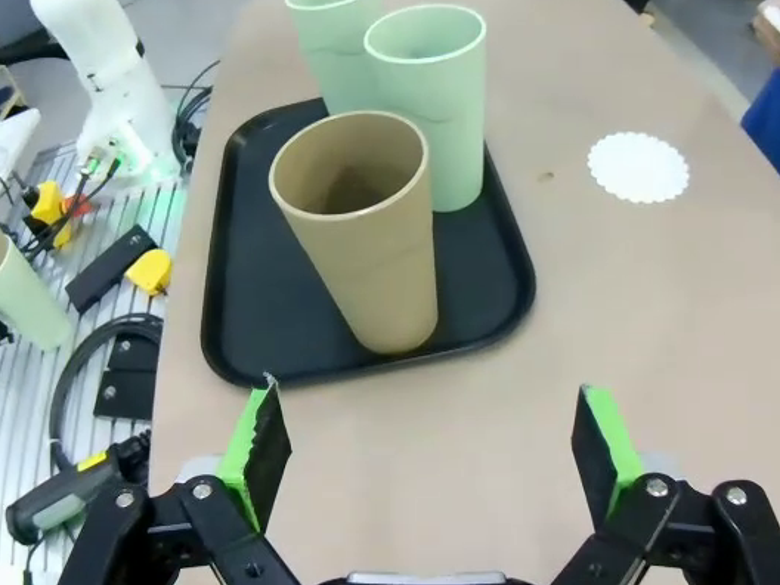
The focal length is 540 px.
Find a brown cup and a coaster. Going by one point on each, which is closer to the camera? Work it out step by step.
Brown cup: at (356, 229), depth ≈ 25.7 cm
Coaster: at (638, 167), depth ≈ 46.6 cm
Comparison: 25.7 < 46.6
Closer: brown cup
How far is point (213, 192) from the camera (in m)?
0.51
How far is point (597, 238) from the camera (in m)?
0.42
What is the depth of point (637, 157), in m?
0.47
